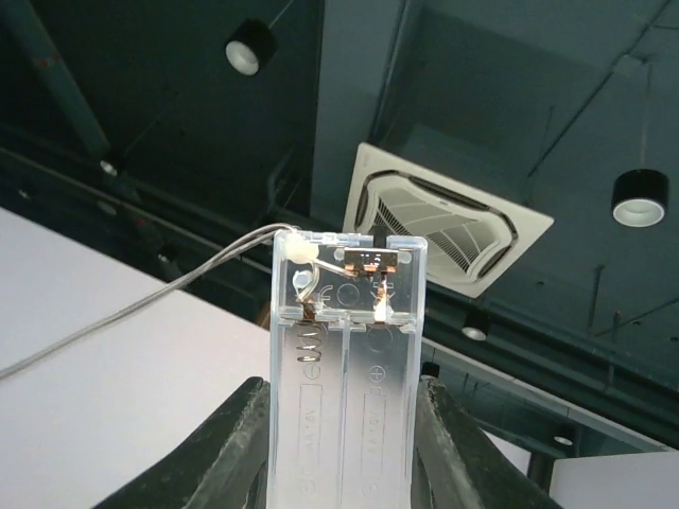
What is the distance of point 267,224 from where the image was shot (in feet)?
10.538

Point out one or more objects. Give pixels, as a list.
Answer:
- clear plastic battery box [345, 318]

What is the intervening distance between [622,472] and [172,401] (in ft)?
2.179

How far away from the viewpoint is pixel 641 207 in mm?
1472

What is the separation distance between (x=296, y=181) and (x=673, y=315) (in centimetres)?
305.9

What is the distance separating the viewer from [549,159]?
244.7cm

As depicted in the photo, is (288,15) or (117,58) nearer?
(288,15)

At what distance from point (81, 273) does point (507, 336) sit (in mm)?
3185

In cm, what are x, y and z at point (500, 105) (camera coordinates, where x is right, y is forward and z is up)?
(88.7, 227.1, 80.9)

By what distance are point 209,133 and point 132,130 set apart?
0.677 m

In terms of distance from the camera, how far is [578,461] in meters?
0.633

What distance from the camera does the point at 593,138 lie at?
7.371 feet

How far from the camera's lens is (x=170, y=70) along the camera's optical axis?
2.756 m

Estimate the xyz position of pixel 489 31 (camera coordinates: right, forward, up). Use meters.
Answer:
(0.729, 1.991, 1.071)

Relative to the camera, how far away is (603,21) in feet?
5.889

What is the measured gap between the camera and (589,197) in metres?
2.566

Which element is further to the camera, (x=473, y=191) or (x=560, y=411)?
(x=560, y=411)

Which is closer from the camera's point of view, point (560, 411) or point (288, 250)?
point (288, 250)
